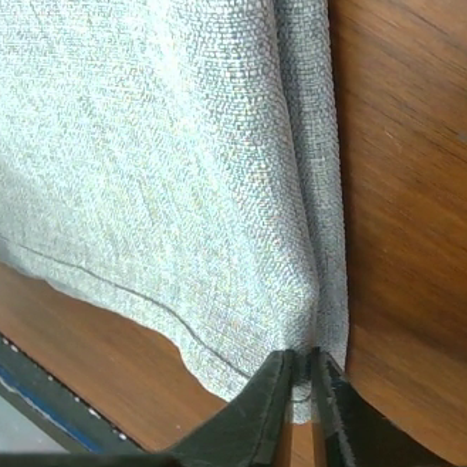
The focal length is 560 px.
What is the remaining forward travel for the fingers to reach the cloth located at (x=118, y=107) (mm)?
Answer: 54 millimeters
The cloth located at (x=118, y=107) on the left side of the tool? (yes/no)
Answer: yes
